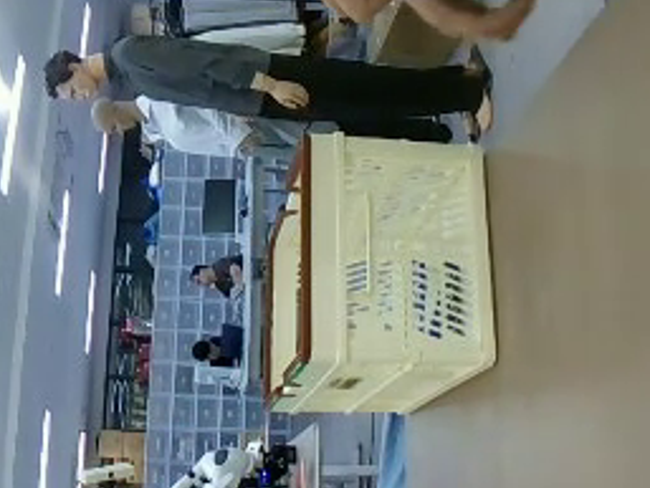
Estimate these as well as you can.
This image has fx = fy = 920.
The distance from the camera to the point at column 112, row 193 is 5888 mm.
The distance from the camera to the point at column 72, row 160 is 5835 mm.
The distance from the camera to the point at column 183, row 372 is 5573 mm.
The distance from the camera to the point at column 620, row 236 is 672 mm.
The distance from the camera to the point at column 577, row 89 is 764 mm.
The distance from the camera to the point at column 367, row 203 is 957 mm.
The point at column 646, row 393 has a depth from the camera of 619 mm.
